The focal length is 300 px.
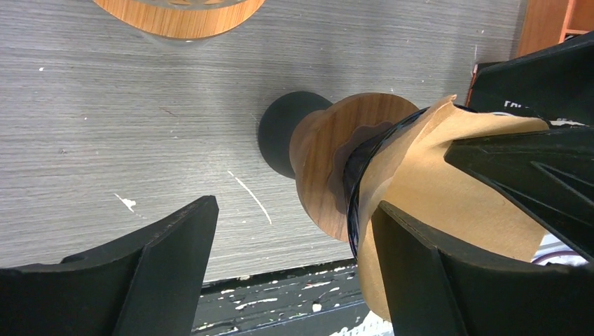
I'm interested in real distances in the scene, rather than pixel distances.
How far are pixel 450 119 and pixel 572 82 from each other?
0.300 feet

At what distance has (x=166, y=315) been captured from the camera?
0.308 feet

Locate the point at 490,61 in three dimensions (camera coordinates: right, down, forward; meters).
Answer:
(0.252, -0.141, 0.389)

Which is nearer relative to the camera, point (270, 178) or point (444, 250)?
point (444, 250)

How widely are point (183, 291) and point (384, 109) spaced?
0.14 meters

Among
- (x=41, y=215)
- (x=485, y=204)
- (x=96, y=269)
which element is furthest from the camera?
(x=41, y=215)

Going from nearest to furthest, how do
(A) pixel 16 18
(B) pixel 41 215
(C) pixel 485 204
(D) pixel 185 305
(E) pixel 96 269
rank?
(E) pixel 96 269 → (D) pixel 185 305 → (C) pixel 485 204 → (A) pixel 16 18 → (B) pixel 41 215

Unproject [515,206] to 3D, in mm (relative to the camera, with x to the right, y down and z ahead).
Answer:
(111, 18, 153)

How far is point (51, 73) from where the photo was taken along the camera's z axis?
0.779ft

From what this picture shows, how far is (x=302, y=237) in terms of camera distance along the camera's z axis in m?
0.36

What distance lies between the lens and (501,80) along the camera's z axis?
0.17 meters

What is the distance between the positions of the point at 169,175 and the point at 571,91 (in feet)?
0.99

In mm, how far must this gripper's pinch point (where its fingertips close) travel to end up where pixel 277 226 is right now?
202

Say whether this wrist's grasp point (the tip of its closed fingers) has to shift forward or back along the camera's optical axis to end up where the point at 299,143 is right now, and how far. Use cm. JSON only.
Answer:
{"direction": "forward", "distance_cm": 4.8}

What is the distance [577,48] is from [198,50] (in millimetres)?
261

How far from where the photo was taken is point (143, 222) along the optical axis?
11.53 inches

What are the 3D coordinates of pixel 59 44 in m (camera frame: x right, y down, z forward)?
(-0.186, -0.099, 0.235)

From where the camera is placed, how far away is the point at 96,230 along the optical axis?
0.28 meters

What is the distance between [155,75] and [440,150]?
0.776 ft

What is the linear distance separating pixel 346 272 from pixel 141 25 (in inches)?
14.19

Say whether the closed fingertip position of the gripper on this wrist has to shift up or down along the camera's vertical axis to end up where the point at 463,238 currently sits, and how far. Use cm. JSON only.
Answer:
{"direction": "down", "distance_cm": 1.9}

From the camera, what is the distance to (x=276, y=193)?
0.33 m

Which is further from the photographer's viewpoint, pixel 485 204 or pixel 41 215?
pixel 41 215

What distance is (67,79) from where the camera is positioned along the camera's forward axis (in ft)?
0.79

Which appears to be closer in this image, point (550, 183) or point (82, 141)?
point (550, 183)

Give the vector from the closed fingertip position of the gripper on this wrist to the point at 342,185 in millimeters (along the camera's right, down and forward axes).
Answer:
(31, -8, 37)

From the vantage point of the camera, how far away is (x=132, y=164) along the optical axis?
0.28 metres
